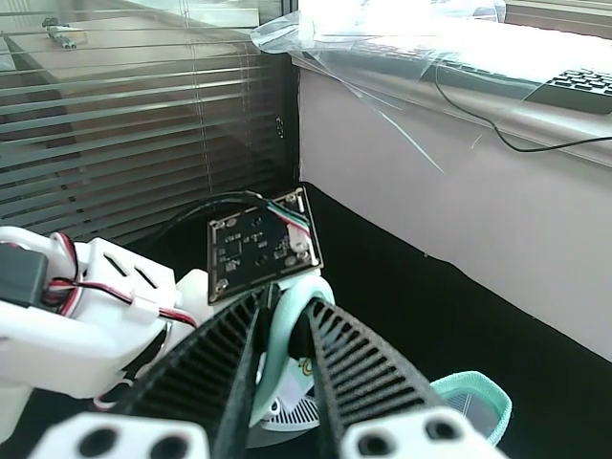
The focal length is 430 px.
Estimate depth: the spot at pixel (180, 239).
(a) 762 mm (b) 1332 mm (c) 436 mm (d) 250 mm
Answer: (a)
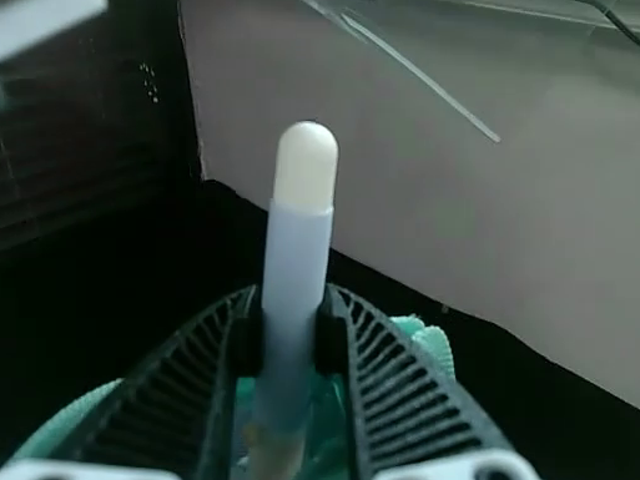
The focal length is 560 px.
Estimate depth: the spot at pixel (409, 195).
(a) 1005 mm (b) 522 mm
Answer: (b)
